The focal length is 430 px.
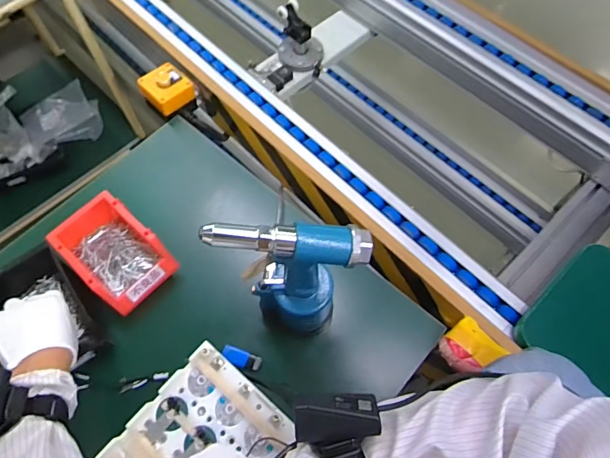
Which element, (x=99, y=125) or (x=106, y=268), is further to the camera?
(x=99, y=125)

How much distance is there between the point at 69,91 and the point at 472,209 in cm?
151.0

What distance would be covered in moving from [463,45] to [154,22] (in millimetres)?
694

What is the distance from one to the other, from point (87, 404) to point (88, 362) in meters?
0.056

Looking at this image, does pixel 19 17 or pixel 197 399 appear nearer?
pixel 197 399

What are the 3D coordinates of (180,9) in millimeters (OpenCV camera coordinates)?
(-709, -1248, 2419)

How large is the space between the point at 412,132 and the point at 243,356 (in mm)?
977

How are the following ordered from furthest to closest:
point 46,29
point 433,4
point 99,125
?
point 46,29 > point 99,125 > point 433,4

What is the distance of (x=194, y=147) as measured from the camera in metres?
0.810

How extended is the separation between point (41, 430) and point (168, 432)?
116 millimetres

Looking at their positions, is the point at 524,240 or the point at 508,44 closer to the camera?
the point at 508,44

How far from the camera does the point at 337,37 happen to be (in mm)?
1146

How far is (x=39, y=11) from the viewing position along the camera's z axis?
1.792 meters

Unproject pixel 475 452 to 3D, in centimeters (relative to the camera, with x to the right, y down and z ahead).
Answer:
(13.1, 17.1, 32.6)

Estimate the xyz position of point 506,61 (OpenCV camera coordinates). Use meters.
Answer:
(0.435, -0.361, 0.917)

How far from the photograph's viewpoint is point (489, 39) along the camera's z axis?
92.7 cm

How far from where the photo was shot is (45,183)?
165.3 centimetres

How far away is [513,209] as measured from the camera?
45.11 inches

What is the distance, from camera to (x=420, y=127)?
51.72 inches

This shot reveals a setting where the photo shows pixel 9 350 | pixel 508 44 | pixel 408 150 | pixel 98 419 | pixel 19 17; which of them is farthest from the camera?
pixel 19 17

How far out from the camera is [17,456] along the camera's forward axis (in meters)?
0.377

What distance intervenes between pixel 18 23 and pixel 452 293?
264.2 cm

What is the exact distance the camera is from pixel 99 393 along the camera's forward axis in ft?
1.990
